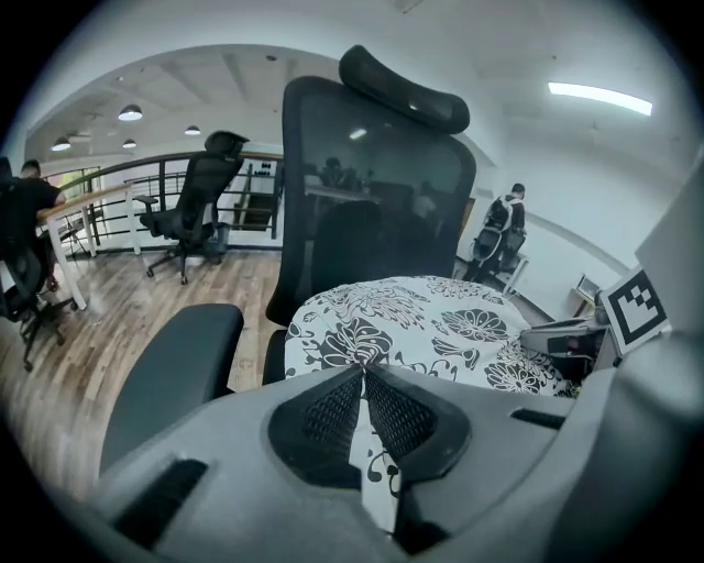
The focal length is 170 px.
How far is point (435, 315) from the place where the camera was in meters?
0.227

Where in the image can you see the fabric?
[374,485]

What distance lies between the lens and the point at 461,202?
1.255 ft

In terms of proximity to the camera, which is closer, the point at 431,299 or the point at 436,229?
the point at 431,299

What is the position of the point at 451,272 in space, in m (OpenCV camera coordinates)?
(0.267, -0.029, 0.430)

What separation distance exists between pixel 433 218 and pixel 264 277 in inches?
48.75

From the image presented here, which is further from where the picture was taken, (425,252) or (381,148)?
(425,252)

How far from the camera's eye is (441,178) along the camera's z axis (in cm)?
34.5

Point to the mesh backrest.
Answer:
(380, 188)

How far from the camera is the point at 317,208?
279mm

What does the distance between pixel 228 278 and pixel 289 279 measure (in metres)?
1.145

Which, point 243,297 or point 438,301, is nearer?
point 438,301

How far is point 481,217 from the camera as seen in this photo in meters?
2.682

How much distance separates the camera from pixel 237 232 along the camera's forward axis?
5.073 feet

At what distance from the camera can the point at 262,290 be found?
1.072m

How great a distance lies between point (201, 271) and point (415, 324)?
157.0 cm

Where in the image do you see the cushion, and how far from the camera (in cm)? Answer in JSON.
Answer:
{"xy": [418, 324], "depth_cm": 19.4}

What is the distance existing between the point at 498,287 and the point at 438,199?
3014mm

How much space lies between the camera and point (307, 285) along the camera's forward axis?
0.317 metres

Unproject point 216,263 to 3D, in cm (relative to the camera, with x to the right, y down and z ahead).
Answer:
(-120.8, -16.6, 118.4)
